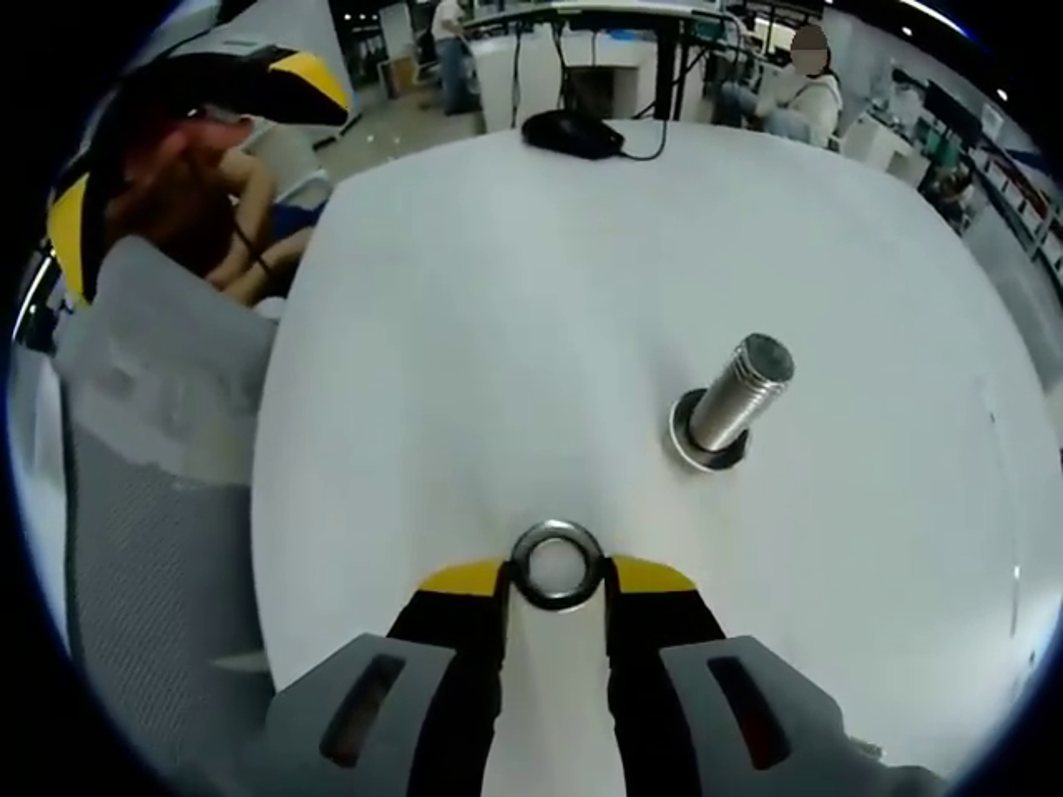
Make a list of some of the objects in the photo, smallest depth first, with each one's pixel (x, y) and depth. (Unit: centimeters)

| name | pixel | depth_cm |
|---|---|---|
| silver metal bolt | [708, 427] | 11.8 |
| black computer mouse | [565, 132] | 25.7 |

